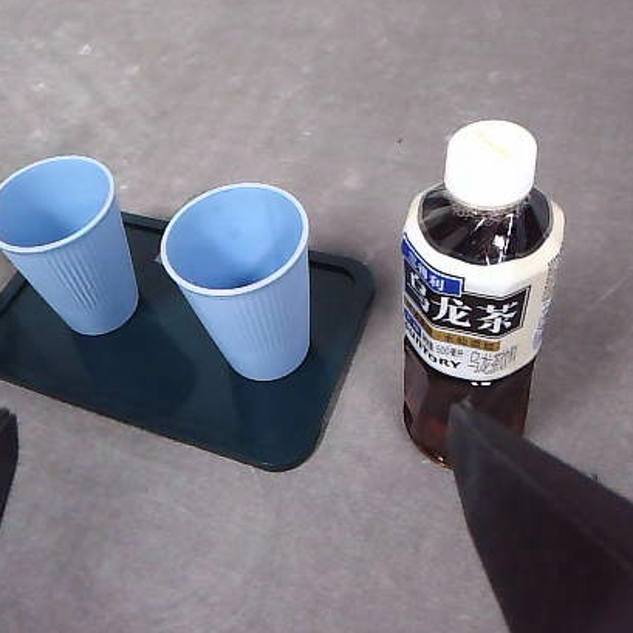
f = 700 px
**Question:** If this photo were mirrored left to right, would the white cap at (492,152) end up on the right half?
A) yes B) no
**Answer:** B)

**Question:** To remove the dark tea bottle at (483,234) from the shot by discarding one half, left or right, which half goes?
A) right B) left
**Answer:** A)

